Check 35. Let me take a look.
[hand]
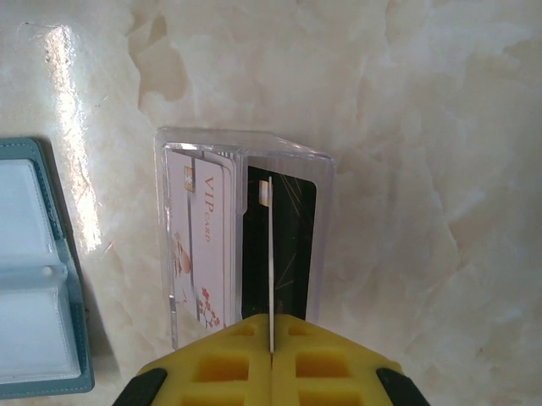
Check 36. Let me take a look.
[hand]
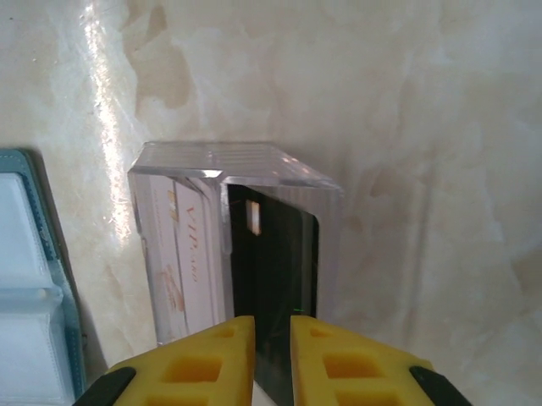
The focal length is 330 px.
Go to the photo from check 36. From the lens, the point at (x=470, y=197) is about 0.146 m away.
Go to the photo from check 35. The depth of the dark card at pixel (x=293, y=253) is 0.138 m.
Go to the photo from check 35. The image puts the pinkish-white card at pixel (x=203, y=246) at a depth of 0.156 m.
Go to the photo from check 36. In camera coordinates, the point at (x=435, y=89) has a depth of 0.134 m.
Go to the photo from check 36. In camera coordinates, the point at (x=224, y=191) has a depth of 0.099 m.
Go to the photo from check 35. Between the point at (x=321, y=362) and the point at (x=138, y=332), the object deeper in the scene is the point at (x=138, y=332).
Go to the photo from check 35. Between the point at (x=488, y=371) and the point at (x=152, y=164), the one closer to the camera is the point at (x=152, y=164).
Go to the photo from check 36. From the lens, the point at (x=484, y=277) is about 0.158 m away.
